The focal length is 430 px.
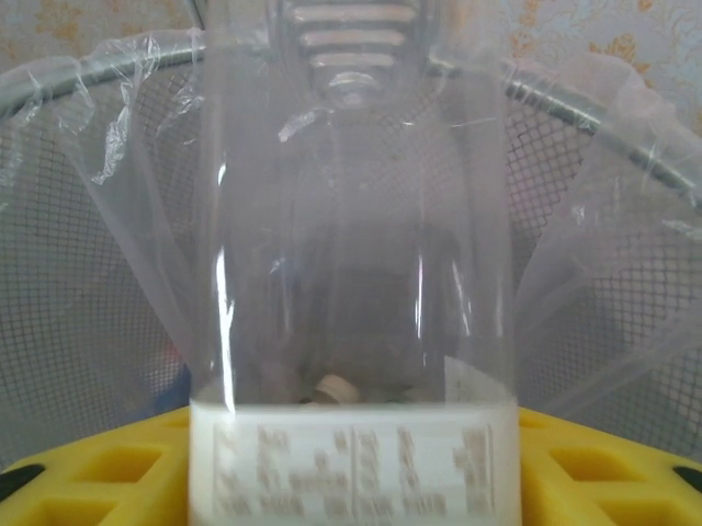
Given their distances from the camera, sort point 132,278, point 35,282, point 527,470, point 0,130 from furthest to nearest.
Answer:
point 132,278, point 35,282, point 0,130, point 527,470

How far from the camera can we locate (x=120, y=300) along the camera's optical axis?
19.2 cm

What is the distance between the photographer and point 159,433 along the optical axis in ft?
0.24

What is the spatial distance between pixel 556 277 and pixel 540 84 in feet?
0.20

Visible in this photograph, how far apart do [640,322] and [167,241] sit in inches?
6.76

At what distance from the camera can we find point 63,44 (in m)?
0.56

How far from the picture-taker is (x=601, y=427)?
0.432ft

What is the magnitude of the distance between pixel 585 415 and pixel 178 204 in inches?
6.65

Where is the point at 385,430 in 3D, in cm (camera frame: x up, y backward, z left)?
(-2.1, -5.3, -0.4)

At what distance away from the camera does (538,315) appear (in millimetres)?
155

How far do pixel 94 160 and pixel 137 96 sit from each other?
27 mm

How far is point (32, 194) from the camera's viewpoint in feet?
0.47

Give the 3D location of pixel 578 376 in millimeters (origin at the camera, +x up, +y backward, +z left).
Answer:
(-39, -141, -74)

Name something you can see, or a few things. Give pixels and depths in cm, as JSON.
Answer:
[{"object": "white label", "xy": [353, 466], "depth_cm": 5.2}]

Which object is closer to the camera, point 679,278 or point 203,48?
point 679,278

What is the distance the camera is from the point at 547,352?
6.12 inches

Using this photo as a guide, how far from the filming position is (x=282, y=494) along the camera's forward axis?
5.2 cm

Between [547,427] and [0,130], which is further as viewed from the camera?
[0,130]
